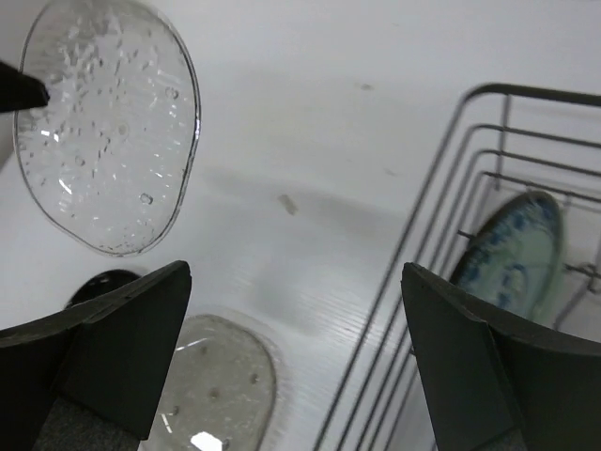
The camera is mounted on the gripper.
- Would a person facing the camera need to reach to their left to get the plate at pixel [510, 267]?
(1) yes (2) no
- (1)
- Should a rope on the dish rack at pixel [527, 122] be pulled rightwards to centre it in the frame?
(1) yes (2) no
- (2)
